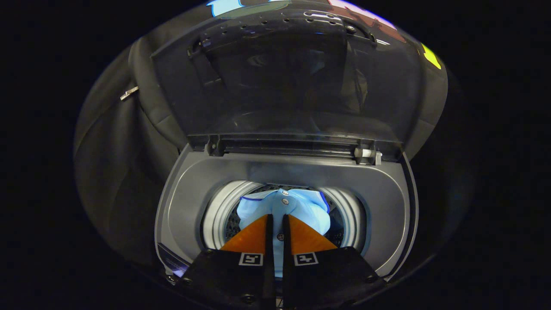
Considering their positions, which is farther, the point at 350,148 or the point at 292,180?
the point at 292,180

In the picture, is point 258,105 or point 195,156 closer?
point 258,105

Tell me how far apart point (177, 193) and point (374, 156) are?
323 mm

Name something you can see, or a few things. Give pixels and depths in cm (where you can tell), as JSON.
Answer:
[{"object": "grey top-loading washing machine", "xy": [189, 189], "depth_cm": 20.8}, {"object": "light blue shirt", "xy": [297, 206]}]

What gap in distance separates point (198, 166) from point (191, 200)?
7.1cm

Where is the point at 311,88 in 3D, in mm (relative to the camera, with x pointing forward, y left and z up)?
(137, -36, 94)

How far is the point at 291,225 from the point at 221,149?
174 millimetres

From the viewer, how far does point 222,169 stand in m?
0.238

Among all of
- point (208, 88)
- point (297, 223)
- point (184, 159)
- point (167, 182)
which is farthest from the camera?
point (184, 159)

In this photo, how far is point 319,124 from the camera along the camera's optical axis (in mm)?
176

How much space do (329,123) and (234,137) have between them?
0.466 ft

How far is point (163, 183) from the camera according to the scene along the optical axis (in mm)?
710

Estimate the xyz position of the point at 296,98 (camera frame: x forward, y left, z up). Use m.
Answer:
(0.151, -0.020, 0.085)

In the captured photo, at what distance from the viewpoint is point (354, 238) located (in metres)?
0.181

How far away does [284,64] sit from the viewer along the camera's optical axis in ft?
0.373

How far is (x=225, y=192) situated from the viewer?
0.252 meters

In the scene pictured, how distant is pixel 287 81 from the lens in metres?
0.133

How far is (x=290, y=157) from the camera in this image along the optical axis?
20.5cm
